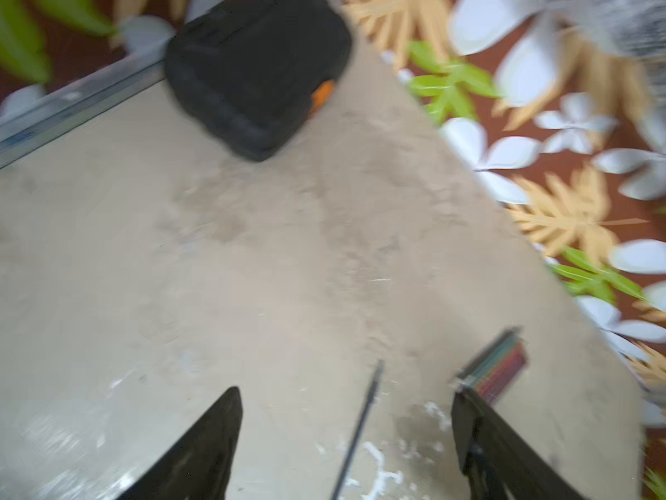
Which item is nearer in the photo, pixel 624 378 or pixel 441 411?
pixel 441 411

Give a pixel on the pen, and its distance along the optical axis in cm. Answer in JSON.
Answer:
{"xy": [359, 427], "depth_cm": 35.4}

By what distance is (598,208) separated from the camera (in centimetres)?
49.3

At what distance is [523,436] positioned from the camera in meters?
0.463

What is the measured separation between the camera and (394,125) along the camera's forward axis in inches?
19.16

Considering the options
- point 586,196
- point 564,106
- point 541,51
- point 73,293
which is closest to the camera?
point 73,293

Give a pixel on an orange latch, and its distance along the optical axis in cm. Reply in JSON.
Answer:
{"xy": [322, 95], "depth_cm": 37.4}

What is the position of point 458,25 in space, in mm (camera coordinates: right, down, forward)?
(203, -340, 437)

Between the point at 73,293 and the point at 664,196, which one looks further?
the point at 664,196

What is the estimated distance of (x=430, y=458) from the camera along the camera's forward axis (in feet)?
1.262

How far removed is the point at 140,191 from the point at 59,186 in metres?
0.063

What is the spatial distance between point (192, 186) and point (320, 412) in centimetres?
29.1

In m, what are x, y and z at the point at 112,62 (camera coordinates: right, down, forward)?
(-0.249, -0.199, 0.331)

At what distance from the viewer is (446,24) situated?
1.462ft

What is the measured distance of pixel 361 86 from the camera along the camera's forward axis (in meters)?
0.475

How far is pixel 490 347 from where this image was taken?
0.470 m

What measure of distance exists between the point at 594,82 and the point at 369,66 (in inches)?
13.48

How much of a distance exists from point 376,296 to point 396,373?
104 millimetres

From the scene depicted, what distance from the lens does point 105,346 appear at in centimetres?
27.7

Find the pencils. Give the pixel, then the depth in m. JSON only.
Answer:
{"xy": [496, 367], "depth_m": 0.464}
